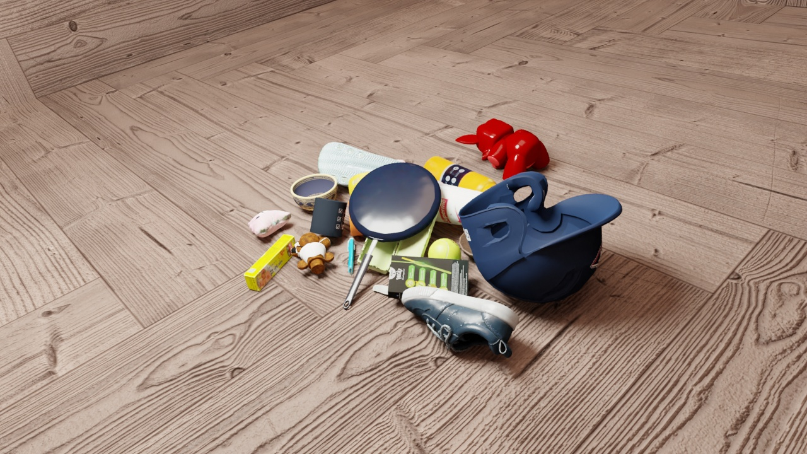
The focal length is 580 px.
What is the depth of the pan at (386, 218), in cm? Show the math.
Opposite edges: (440, 203), (344, 302)
Physical size ≈ 28.0 cm
Apparent size = √((440 - 344)² + (302 - 203)²) = 138 px
Depth = focal length × physical size / apparent size = 580 × 28.0 / 138 = 117.7 cm
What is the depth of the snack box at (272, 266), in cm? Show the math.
Opposite edges: (294, 237), (247, 287)
Physical size ≈ 14.3 cm
Apparent size = √((294 - 247)² + (287 - 237)²) = 69 px
Depth = focal length × physical size / apparent size = 580 × 14.3 / 69 = 120.2 cm
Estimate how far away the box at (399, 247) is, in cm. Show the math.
Opposite edges: (357, 261), (431, 234)
Physical size ≈ 16.2 cm
Apparent size = √((431 - 357)² + (261 - 234)²) = 79 px
Depth = focal length × physical size / apparent size = 580 × 16.2 / 79 = 118.9 cm
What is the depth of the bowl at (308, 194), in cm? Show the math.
Opposite edges: (294, 201), (335, 177)
Physical size ≈ 11.5 cm
Apparent size = √((335 - 294)² + (201 - 177)²) = 48 px
Depth = focal length × physical size / apparent size = 580 × 11.5 / 48 = 139.0 cm
